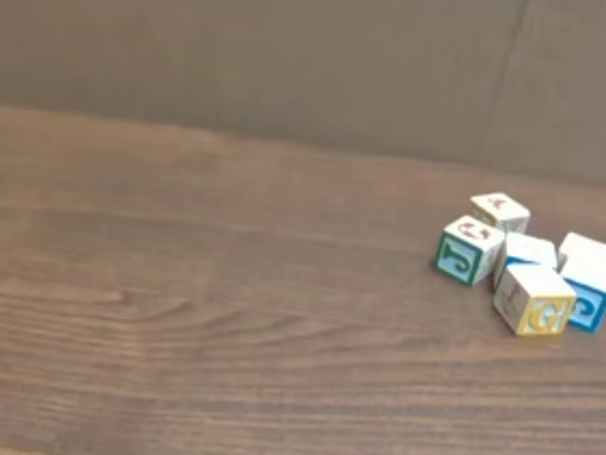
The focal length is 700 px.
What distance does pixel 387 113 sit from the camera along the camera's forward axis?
623 millimetres

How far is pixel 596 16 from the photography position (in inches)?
22.63

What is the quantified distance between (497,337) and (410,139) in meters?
0.260

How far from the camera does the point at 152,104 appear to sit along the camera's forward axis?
0.629m

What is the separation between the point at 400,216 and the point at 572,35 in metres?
0.211

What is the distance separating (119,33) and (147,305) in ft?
1.004

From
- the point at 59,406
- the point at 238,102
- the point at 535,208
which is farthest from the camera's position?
the point at 238,102

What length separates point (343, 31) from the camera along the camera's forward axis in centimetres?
58.8

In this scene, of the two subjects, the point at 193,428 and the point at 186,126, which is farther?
the point at 186,126

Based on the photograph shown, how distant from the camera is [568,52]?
1.937ft

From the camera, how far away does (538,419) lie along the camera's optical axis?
36.3 cm

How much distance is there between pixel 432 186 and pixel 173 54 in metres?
0.248

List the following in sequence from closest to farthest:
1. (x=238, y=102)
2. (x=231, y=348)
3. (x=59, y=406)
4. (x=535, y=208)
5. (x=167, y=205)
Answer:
(x=59, y=406), (x=231, y=348), (x=167, y=205), (x=535, y=208), (x=238, y=102)

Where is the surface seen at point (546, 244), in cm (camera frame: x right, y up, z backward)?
(15.1, -1.1, -45.7)

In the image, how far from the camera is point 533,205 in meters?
0.582

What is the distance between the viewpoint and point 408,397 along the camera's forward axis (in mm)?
361

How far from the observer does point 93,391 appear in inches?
12.91

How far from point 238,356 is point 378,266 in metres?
0.136

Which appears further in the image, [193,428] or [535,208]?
[535,208]

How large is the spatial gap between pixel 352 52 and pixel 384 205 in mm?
143

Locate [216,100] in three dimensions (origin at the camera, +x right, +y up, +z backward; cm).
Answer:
(-7.9, 11.4, -62.4)

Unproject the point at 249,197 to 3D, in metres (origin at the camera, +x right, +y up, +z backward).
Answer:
(-0.042, 0.022, -0.522)
